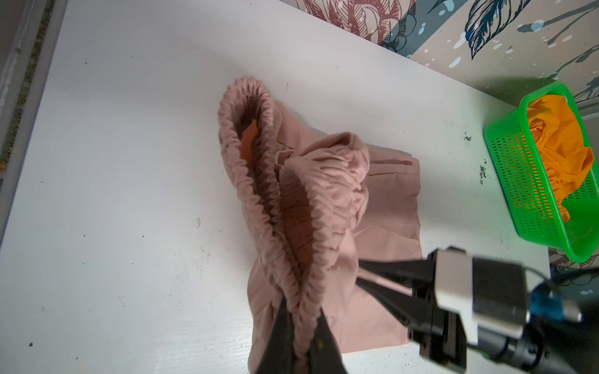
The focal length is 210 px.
From the viewpoint of this photo, the point at (93, 256) is 24.7 cm away.
From the viewpoint of this photo, the point at (466, 140) is 52.3 cm away.
From the viewpoint of this photo, the point at (97, 254) is 24.8 cm away.
From the viewpoint of this photo, the point at (496, 45) is 46.3 cm away.
From the viewpoint of this photo, the point at (448, 208) is 47.2 cm away.
